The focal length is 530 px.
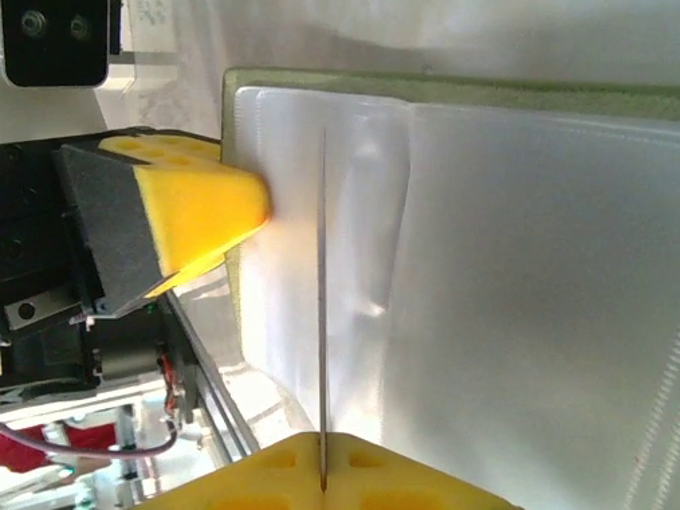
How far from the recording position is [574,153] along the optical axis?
92mm

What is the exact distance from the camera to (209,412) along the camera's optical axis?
0.393m

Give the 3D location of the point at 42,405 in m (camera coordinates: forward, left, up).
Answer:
(0.425, 0.248, -0.126)

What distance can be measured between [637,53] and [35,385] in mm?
451

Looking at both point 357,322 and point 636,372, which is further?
point 357,322

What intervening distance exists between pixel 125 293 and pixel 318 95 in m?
0.091

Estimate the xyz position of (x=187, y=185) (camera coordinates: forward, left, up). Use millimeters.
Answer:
(154, 45, 20)

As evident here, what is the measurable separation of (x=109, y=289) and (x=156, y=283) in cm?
3.0

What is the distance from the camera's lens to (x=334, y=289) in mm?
154

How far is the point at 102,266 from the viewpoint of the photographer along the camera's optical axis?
0.175 m

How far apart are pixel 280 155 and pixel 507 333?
0.086 metres

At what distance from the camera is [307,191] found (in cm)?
15.3

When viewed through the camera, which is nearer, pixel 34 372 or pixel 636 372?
pixel 636 372

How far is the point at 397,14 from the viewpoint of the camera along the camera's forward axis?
0.131 metres

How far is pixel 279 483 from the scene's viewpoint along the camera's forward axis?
0.234 feet

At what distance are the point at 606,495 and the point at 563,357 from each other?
25 mm

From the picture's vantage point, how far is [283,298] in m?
0.179

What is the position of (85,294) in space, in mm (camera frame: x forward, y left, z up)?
(189, 94, -15)

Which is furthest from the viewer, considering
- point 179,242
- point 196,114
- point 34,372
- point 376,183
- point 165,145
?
point 34,372

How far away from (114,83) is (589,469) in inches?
21.21

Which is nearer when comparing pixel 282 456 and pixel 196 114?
pixel 282 456

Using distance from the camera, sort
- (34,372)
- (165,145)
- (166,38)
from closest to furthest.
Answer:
(165,145) < (166,38) < (34,372)

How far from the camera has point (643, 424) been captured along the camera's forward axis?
87 millimetres
